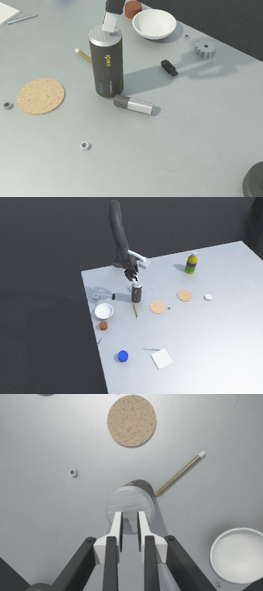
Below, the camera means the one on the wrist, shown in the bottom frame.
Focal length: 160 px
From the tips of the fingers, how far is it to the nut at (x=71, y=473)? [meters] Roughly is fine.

roughly 0.20 meters

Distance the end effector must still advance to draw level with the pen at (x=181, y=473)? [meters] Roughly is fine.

roughly 0.13 meters

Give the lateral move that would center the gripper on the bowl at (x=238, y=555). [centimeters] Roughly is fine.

19 centimeters to the right

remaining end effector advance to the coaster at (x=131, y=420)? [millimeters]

roughly 170 millimeters

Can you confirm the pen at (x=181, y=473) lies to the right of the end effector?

yes

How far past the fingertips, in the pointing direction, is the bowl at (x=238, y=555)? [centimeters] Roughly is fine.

roughly 8 centimeters

